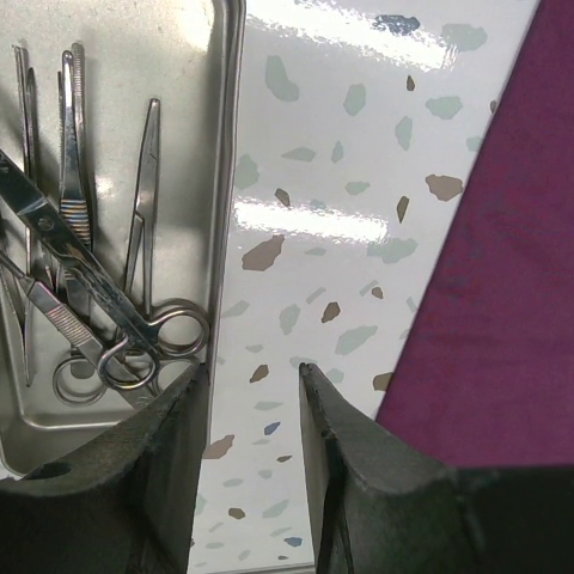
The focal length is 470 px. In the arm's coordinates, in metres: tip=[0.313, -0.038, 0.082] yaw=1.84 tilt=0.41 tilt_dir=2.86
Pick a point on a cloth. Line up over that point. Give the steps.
Cloth: pixel (526, 367)
Where the gripper would land: (225, 272)
Gap right in the picture ≈ 0.183 m
Gap up in the picture ≈ -0.084 m
Picture right, in the arm's axes = (cos(yaw), sin(yaw)) = (cos(1.84), sin(1.84)) = (-0.266, 0.964)
Picture up, in the arm's axes = (-sin(yaw), cos(yaw)) = (-0.964, -0.266)
Move = gap right * picture right + gap up * picture up = 0.183 * (-0.266, 0.964) + (-0.084) * (-0.964, -0.266) = (0.032, 0.199) m
Target = tip + move = (0.313, -0.038) + (0.032, 0.199) = (0.345, 0.161) m
Length of the move = sqrt(0.032^2 + 0.199^2) = 0.202 m
Lined up before the move (within 0.02 m)? 0.202 >= 0.02, so no
